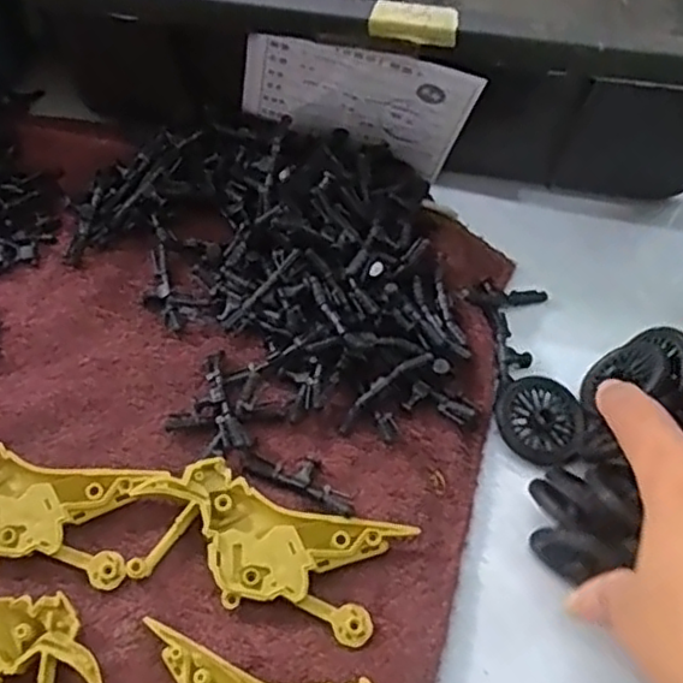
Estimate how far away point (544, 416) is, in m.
0.318
